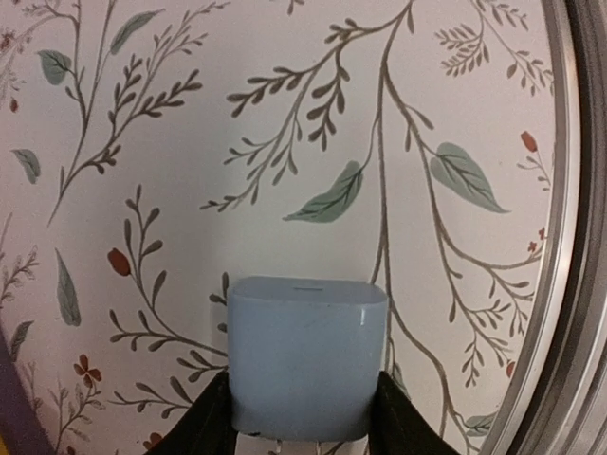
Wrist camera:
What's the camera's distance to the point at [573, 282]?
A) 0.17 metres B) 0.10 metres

B

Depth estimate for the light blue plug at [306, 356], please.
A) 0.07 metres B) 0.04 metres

A

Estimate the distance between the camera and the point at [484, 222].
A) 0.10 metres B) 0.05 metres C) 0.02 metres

A

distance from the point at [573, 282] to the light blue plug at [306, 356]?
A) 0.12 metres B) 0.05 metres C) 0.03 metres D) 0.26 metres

A

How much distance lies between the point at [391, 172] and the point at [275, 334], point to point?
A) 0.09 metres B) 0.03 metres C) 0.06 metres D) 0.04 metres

C

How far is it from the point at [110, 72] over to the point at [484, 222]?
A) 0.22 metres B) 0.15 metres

B

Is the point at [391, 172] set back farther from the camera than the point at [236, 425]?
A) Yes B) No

A

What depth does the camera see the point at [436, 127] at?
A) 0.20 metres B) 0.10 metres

B

